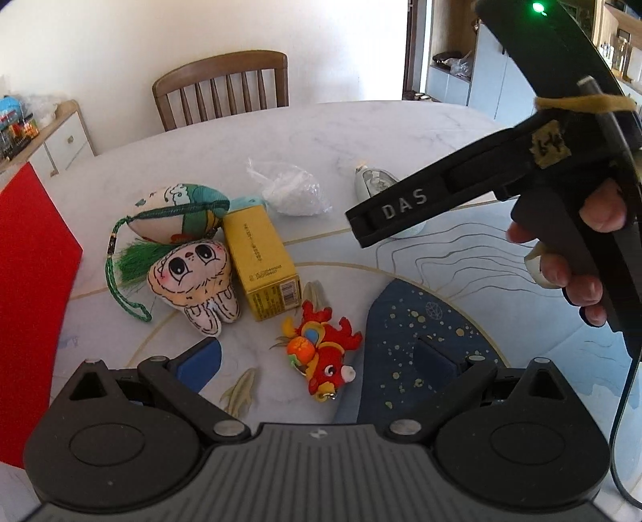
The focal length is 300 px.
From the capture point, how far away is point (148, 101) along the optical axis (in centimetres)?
82.9

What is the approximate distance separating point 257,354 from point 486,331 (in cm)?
14.2

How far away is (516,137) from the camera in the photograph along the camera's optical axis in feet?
0.277

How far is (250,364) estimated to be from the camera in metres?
0.161

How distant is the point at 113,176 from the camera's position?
0.316 meters

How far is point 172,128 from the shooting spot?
0.846m

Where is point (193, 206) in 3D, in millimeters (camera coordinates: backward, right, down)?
(-165, -73, -36)

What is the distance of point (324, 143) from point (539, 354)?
0.300 metres

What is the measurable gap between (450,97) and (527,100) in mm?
881

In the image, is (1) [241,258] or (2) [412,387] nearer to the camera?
(2) [412,387]

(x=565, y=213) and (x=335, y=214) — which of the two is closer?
(x=565, y=213)

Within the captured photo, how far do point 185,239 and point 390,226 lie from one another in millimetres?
123

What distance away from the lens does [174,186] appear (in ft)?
0.572

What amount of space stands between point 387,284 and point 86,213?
332 millimetres

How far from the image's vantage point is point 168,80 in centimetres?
72.9

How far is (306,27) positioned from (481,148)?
1.087m

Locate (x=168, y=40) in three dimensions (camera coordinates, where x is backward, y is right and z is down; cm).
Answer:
(-69.5, -49.8, -76.0)

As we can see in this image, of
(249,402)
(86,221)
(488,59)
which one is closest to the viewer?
(249,402)

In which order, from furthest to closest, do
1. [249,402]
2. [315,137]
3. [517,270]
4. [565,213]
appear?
[315,137]
[517,270]
[249,402]
[565,213]

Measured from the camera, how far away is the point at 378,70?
101.4 cm

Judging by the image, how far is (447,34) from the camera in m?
2.036

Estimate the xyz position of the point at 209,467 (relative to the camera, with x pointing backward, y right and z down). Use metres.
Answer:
(-0.044, -0.020, 0.036)

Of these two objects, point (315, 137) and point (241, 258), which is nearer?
point (241, 258)
